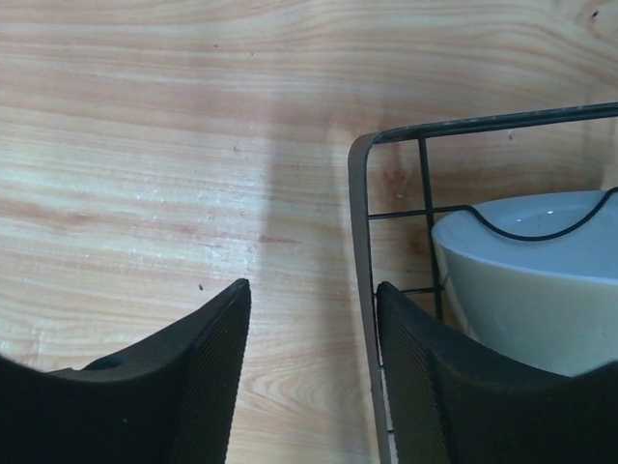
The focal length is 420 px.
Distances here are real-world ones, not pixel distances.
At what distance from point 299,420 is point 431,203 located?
5.42 inches

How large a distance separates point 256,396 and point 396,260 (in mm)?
106

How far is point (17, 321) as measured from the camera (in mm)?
221

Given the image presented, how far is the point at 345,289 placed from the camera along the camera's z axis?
0.214m

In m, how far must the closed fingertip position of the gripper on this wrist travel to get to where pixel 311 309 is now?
0.070

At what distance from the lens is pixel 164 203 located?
207 millimetres

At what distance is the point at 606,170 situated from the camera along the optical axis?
0.198m

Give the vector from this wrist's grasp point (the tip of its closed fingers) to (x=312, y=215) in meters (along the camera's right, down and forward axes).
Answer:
(0.001, -0.028, 0.057)

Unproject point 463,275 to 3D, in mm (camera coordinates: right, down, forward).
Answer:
(46, 13, 122)

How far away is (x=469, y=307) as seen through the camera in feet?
0.402

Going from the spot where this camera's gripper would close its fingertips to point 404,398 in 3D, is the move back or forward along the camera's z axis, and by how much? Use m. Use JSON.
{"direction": "back", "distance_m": 0.057}

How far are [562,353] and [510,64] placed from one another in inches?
5.56

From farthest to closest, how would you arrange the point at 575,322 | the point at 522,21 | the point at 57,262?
1. the point at 57,262
2. the point at 522,21
3. the point at 575,322

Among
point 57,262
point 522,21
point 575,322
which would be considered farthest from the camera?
point 57,262

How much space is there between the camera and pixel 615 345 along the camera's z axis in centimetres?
9.5

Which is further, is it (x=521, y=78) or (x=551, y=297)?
(x=521, y=78)

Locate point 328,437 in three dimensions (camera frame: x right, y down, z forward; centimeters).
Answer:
(1.1, 11.5, 23.1)

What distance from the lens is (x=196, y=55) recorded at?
0.631 feet

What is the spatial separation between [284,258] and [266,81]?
85mm

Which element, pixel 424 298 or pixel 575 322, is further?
pixel 424 298

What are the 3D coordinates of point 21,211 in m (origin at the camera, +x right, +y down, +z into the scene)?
(-0.144, -0.010, 0.209)

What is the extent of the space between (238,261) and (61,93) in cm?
11.5

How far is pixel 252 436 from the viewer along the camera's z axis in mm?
232

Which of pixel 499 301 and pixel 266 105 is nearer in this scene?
pixel 499 301

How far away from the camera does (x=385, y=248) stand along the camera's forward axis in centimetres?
20.9

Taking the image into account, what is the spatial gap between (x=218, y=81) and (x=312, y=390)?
0.165m

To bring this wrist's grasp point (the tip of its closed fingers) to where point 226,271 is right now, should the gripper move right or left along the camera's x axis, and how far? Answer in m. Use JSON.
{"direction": "left", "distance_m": 0.043}
